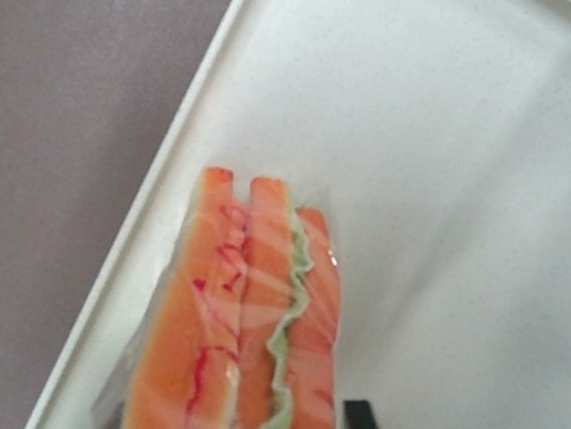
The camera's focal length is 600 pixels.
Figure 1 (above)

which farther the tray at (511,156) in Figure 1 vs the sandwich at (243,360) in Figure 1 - The tray
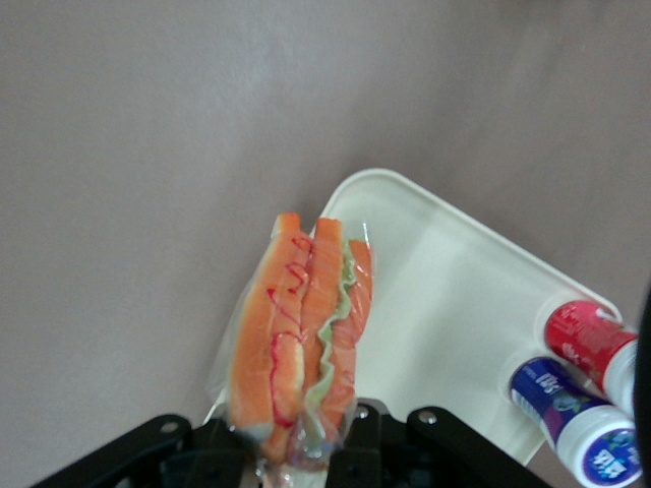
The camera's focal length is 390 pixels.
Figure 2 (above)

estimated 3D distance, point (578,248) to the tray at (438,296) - 116 millimeters
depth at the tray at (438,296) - 297 millimeters
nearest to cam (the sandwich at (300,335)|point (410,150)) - The sandwich at (300,335)
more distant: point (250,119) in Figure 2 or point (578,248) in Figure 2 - Point (578,248) in Figure 2
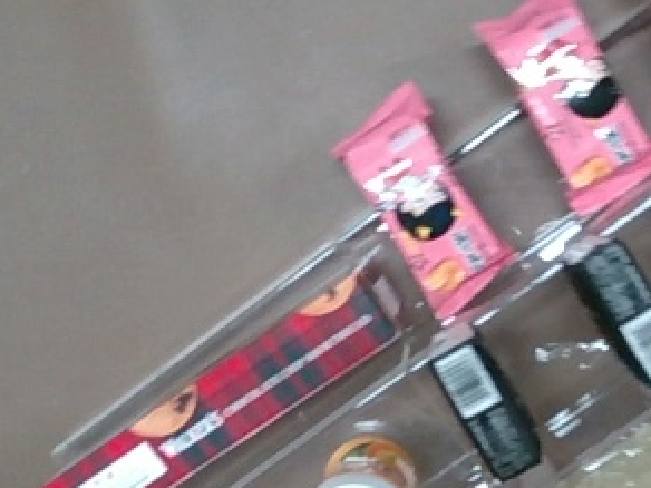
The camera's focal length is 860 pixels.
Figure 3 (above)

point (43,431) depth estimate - 598 millimeters
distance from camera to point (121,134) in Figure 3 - 576 millimeters
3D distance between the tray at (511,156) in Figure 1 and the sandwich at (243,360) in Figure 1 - 130 millimeters
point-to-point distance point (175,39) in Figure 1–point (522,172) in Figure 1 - 130 millimeters
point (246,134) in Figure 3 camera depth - 564 millimeters
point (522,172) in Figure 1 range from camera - 213 millimeters
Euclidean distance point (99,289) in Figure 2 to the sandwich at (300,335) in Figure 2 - 221 millimeters
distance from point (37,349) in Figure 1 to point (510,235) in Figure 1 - 175 millimeters
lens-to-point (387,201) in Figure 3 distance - 485 millimeters
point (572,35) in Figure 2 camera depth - 261 millimeters
